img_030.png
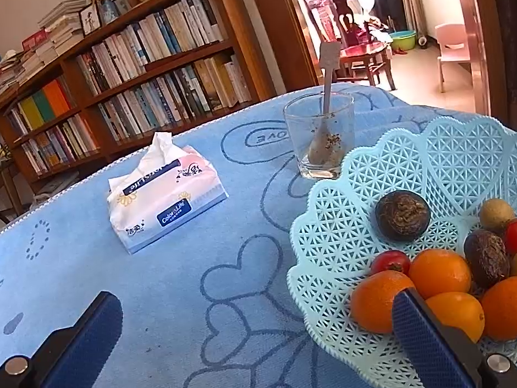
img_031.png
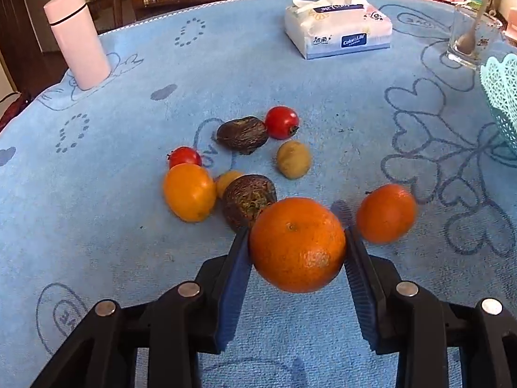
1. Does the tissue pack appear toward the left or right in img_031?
right
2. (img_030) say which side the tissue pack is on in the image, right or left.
left
